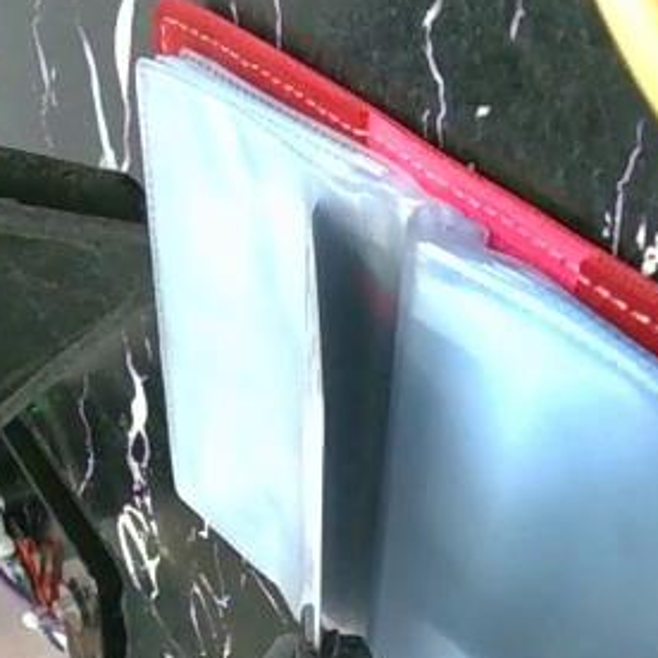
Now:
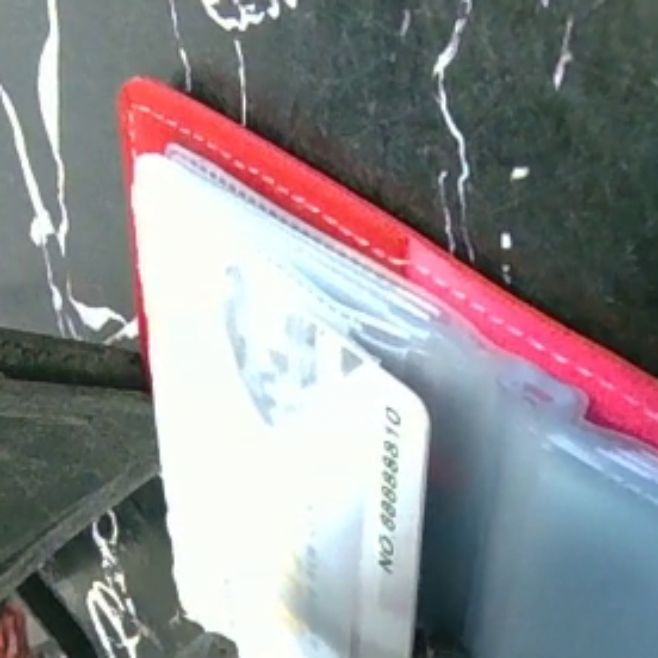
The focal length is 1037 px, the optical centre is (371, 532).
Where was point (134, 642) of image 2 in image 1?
[155, 563]
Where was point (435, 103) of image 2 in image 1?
[423, 51]
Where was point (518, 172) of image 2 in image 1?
[482, 111]
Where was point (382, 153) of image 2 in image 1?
[381, 93]
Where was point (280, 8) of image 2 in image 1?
out of view
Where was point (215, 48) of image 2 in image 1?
out of view
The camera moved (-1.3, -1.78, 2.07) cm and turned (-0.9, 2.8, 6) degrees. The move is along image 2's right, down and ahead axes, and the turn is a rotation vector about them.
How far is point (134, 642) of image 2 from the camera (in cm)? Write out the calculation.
In image 1: (155, 563)
Lens distortion: small
Corrected for the turn = (155, 563) rotated by (0.9, -2.8, -6) degrees = (105, 572)
Parallax in y = 572 - 642 = -70 px
Pixels from centre = 572 - 532 = 40 px
Depth = (focal length · move down - pixels from centre · move ahead) / parallax = (1037 · (-1.78) - 40 · 2.07) / (-70) = (-1845.86 - 82.8) / (-70) = -1928.66 / (-70) = 27.6 cm
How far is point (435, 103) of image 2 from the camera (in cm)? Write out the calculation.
In image 1: (423, 51)
Lens distortion: small
Corrected for the turn = (423, 51) rotated by (0.9, -2.8, -6) degrees = (321, 31)
Parallax in x = 321 - 435 = -114 px
Pixels from centre = 321 - 371 = -50 px
Depth = (focal length · move right - pixels from centre · move ahead) / parallax = (1037 · (-1.3) - (-50) · 2.07) / (-114) = (-1348.1 - (-103.5)) / (-114) = -1244.6 / (-114) = 10.9 cm
